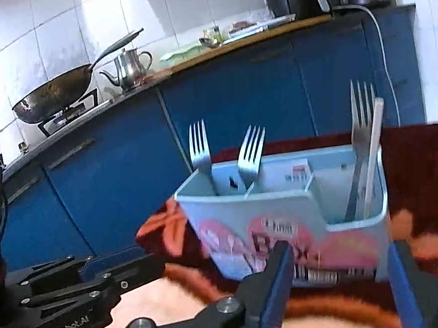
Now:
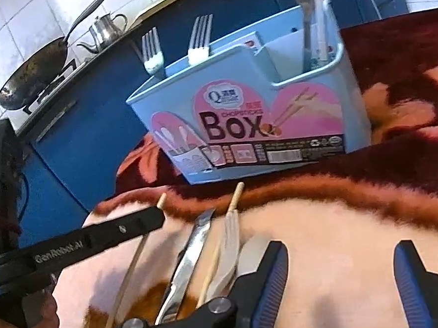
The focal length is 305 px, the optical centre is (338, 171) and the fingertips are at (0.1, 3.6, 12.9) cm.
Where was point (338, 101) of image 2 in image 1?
[378, 246]
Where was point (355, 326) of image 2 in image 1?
out of view
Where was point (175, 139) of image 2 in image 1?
[220, 242]
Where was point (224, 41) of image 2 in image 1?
[277, 161]
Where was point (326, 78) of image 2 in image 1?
[372, 228]
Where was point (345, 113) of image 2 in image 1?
[381, 254]
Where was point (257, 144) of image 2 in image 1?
[300, 265]
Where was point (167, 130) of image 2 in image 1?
[214, 234]
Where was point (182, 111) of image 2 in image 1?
[234, 225]
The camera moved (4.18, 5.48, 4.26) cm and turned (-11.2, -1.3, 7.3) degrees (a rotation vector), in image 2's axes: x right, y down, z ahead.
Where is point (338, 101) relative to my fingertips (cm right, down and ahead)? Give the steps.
Match in image 1: (378, 246)
Lens distortion: small
Without the rotation = (378, 246) rotated by (11.2, 1.3, -7.3) degrees = (389, 179)
Parallax in y = 179 − 101 = 78 px
Pixels from centre = 179 − 171 = 8 px
Depth = (focal length × move down − pixels from centre × move ahead) / parallax = (305 × 5.48 − 8 × 4.26) / 78 = (1671.4 − 34.08) / 78 = 1637.32 / 78 = 21.0 cm
Right of the camera ≈ 0.0 cm
Down from the camera ≈ -5.0 cm
From the fingertips = (right, down, depth) − fingertips = (0.0, -5.0, 21.0) − (0.1, 3.6, 12.9) = (-0.1, -8.6, 8.1) cm
If I closed now, would that point be between the fingertips? no
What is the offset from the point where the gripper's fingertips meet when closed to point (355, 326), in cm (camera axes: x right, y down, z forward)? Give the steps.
Match in image 1: out of view, so can't triangulate
Depth ≈ 12.9 cm
Right of the camera ≈ 0.8 cm
Down from the camera ≈ 7.3 cm
From the fingertips = (right, down, depth) − fingertips = (0.8, 7.3, 12.9) − (0.1, 3.6, 12.9) = (0.7, 3.7, 0.0) cm
If I closed now, would that point be between the fingertips? no
